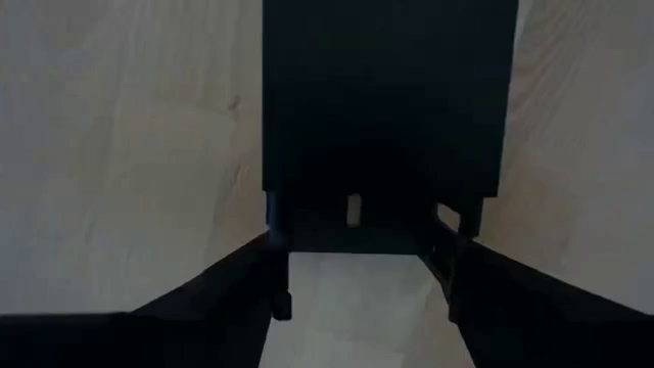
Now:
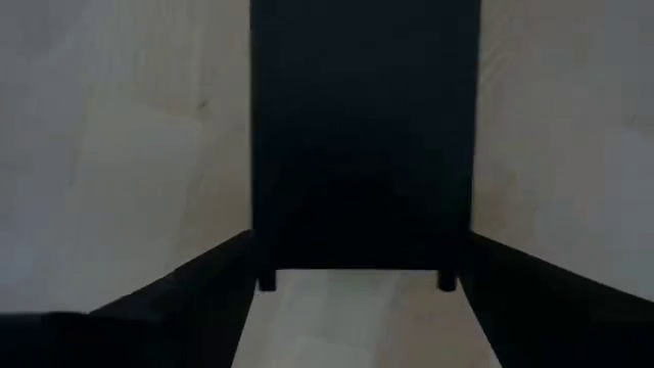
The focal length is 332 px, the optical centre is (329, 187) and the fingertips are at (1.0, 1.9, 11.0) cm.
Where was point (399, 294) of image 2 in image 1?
[427, 292]
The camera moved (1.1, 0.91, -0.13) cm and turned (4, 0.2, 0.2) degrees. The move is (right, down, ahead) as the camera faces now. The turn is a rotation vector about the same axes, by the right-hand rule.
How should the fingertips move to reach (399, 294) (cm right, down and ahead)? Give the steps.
In image 1: (427, 292)
Lens distortion: small
Without the rotation = (427, 292) rotated by (-4, -0.2, -0.2) degrees = (429, 318)
Disparity in x = 429 - 399 = 30 px
Pixels from centre = 429 - 329 = 100 px
Depth = (focal length × move right - pixels from centre × move ahead) / disparity = (332 × 1.1 - 100 × (-0.13)) / 30 = (365.2 - (-13)) / 30 = 378.2 / 30 = 12.6 cm
Right of the camera = (x - centre x) × depth / focal length = (399 - 329) × 12.6 / 332 = 2.7 cm
Down from the camera = (y - centre y) × depth / focal length = (294 - 187) × 12.6 / 332 = 4.1 cm
From the fingertips = (right, down, depth) - fingertips = (2.7, 4.1, 12.6) - (1.0, 1.9, 11.0) = (1.7, 2.2, 1.6) cm
Is that point where the fingertips would close? no
